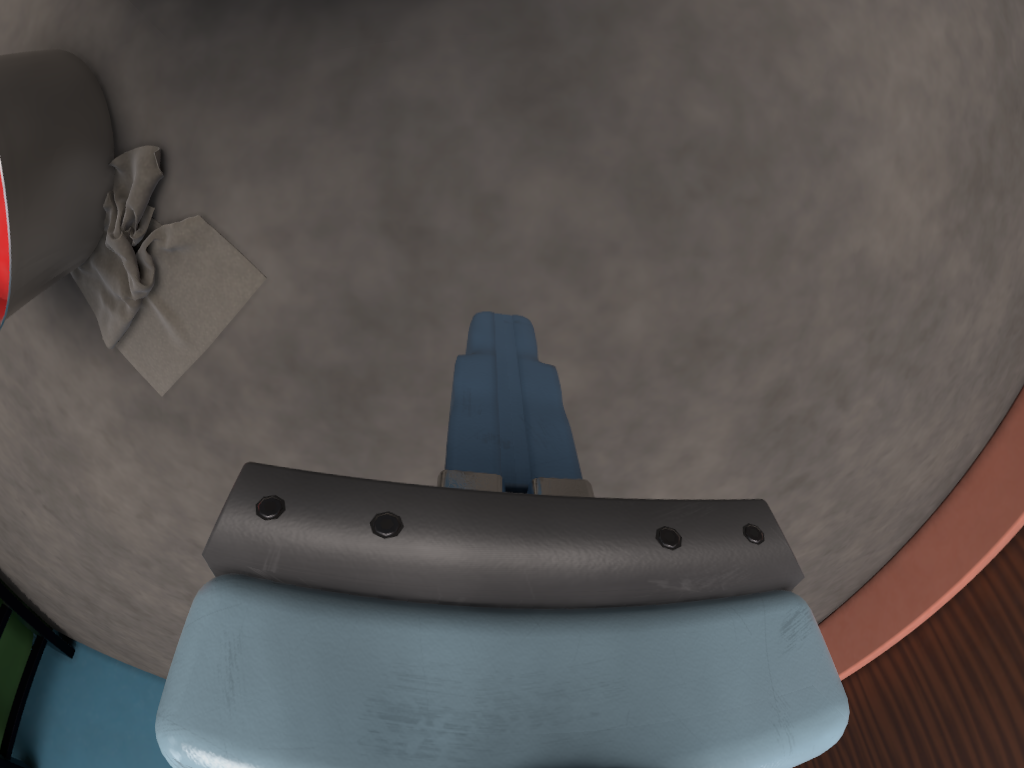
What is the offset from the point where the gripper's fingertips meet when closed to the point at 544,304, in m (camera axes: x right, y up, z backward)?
(0.035, 0.061, -0.253)

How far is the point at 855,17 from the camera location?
9.10 inches

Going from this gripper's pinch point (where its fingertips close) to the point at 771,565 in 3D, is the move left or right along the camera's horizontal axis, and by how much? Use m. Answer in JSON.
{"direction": "right", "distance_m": 0.049}

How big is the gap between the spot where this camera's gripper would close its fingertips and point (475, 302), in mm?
257

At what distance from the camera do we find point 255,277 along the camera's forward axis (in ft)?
1.191

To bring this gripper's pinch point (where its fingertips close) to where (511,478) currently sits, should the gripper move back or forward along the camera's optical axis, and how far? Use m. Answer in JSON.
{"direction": "back", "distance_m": 0.068}

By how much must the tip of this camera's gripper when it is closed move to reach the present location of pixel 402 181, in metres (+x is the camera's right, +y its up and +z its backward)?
(-0.084, 0.153, -0.178)

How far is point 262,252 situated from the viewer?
352mm

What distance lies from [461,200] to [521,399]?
0.287m

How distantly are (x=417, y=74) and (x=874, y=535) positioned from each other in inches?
49.02

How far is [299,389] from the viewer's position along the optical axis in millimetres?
441

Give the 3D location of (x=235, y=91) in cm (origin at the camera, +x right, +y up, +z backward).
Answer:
(-23.0, 24.3, -26.4)

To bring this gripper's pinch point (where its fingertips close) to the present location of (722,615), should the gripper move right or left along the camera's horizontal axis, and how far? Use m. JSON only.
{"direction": "right", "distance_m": 0.035}

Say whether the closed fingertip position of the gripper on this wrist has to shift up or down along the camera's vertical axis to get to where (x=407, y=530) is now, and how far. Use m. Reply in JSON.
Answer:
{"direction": "down", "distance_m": 0.032}

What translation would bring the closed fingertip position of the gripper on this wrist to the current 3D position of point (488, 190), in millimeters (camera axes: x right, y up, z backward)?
(-14, 146, -189)

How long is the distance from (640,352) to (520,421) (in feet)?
1.212

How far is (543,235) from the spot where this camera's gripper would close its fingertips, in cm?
24.6

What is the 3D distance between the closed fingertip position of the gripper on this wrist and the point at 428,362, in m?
0.292

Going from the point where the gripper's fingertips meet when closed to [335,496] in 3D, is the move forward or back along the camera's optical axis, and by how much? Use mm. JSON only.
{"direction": "back", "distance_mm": 92}

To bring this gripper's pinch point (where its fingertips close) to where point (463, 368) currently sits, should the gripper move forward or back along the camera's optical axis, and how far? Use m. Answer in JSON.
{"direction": "back", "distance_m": 0.040}
